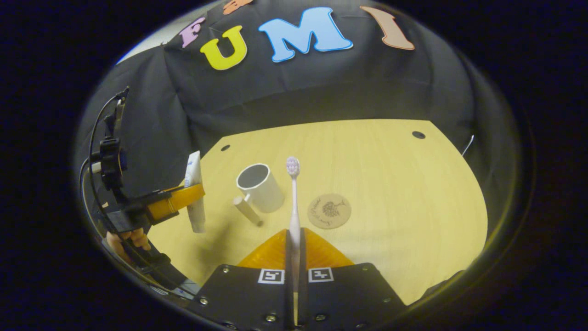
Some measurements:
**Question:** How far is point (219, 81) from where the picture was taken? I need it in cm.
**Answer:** 58.3cm

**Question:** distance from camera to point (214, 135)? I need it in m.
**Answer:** 0.876m

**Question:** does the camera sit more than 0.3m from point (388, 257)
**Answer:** no

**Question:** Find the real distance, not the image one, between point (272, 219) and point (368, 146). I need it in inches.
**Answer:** 14.9in

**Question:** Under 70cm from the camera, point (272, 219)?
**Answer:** yes

